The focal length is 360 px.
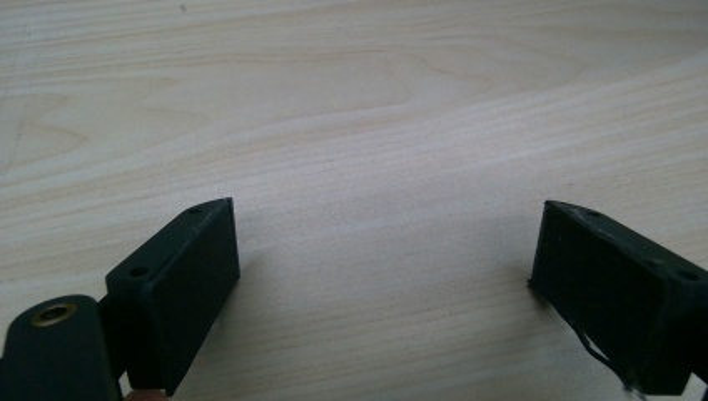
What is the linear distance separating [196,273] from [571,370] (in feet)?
0.311

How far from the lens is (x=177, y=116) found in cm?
13.1

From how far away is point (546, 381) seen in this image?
0.091m

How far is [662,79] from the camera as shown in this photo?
139 mm

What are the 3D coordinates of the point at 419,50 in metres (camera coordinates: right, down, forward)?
(0.027, -0.060, 0.146)

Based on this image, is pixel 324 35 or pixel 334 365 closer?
pixel 334 365

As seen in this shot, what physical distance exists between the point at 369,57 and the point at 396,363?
0.366 ft

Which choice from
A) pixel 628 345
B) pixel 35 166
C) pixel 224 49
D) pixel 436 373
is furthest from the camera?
pixel 224 49

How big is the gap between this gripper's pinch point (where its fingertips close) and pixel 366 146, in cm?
2.8

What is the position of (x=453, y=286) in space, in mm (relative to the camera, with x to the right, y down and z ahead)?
(29, 25, 102)

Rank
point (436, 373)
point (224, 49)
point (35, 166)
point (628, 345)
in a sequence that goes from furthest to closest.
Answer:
point (224, 49) > point (35, 166) > point (436, 373) > point (628, 345)

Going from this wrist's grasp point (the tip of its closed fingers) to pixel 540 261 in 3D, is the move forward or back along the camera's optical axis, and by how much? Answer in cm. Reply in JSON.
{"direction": "back", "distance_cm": 2.3}

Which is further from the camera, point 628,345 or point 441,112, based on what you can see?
point 441,112

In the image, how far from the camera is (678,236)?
0.109 metres

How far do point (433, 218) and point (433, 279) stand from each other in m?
0.019

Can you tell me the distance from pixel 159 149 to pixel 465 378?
0.388 feet

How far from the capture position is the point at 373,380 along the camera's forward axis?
9.1 cm

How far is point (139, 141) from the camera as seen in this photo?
0.125 metres

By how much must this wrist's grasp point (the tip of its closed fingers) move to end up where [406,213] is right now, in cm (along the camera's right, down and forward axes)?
(0.6, -0.2, 0.0)

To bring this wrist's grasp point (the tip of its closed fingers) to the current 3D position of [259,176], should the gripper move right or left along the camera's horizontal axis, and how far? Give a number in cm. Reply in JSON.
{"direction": "left", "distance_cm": 4.1}

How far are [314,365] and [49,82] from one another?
146 millimetres

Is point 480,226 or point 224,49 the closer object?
point 480,226

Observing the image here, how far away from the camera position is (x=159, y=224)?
111mm

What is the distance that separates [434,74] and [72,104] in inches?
5.39

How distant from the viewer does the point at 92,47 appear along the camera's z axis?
147 millimetres

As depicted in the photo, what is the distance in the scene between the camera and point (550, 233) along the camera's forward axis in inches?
3.32

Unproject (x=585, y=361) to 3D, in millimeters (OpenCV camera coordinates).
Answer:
(60, 42, 92)
